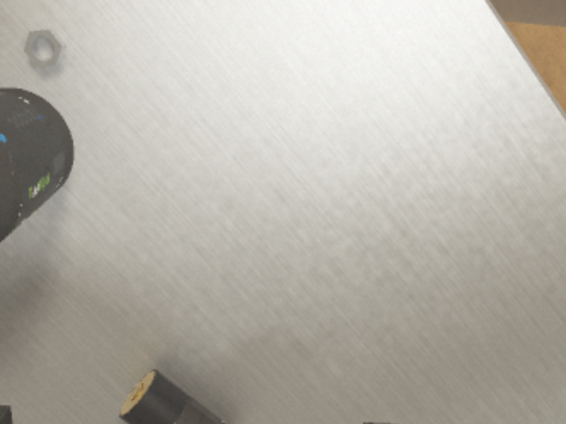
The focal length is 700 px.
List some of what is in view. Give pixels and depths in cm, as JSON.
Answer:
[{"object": "battery", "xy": [178, 419], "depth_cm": 29.5}, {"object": "nut", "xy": [34, 51], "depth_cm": 27.0}]

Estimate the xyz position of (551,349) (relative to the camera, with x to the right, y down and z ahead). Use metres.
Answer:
(0.120, 0.062, 0.314)

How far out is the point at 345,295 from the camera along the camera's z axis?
30.5cm

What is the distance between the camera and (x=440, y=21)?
0.27m

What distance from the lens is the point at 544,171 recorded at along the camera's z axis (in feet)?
0.95

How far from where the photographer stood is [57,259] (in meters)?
0.30

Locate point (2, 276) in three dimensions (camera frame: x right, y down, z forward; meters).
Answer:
(-0.122, 0.028, 0.300)

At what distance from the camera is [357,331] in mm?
310

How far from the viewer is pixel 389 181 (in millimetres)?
291

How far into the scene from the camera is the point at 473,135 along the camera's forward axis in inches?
11.26

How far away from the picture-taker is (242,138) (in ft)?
0.93
